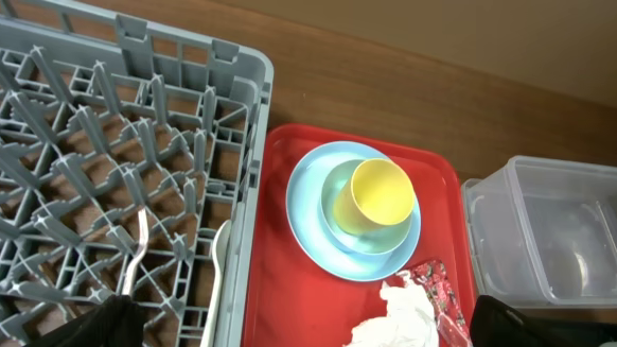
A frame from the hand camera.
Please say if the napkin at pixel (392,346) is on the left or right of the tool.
Right.
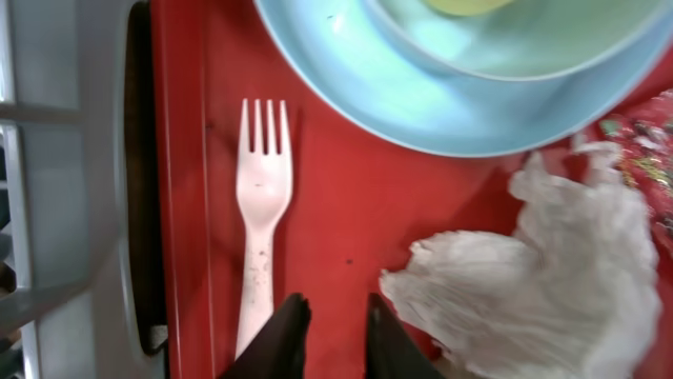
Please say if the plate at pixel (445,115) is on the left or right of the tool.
Right.
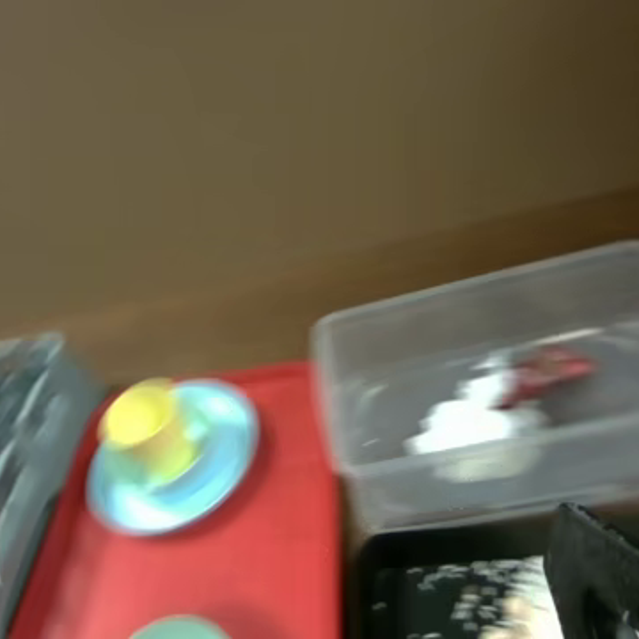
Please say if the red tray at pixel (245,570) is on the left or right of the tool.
Left.
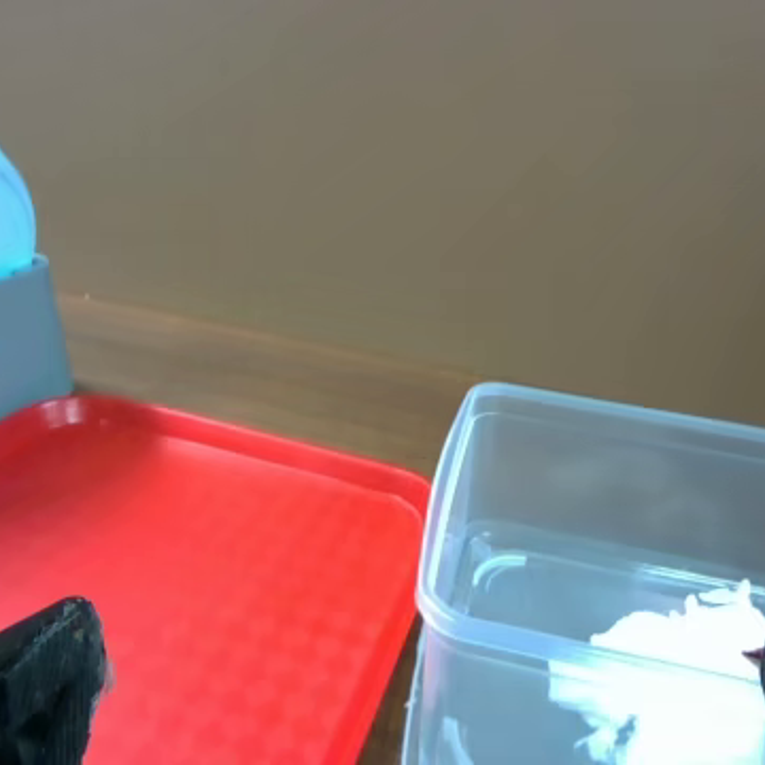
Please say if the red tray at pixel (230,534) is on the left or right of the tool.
Left.
